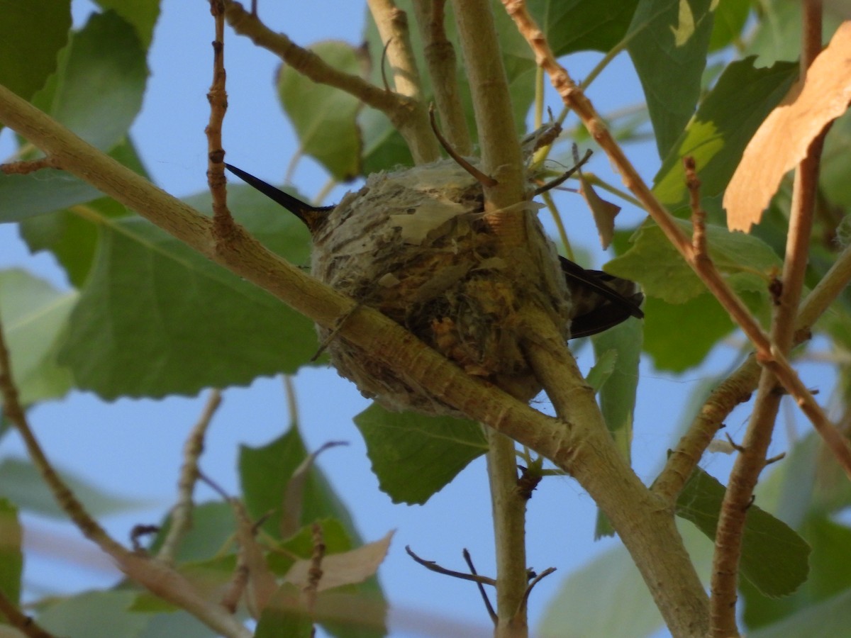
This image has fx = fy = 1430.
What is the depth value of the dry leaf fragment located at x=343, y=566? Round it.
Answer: About 10 inches from the camera.
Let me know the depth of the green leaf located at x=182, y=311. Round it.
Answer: I'd say 12 inches.
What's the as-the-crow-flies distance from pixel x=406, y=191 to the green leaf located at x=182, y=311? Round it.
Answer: I get 3 inches.
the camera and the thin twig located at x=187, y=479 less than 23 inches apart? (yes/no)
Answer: yes
